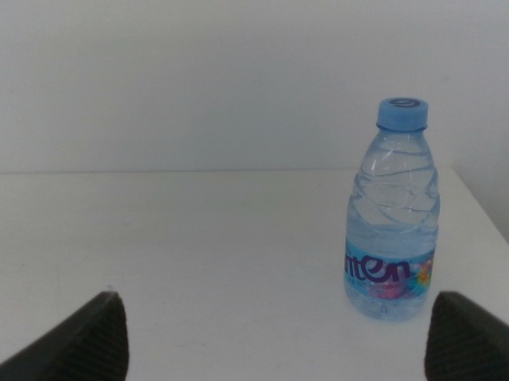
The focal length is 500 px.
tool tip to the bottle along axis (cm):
21.1
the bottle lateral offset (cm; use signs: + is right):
8.8
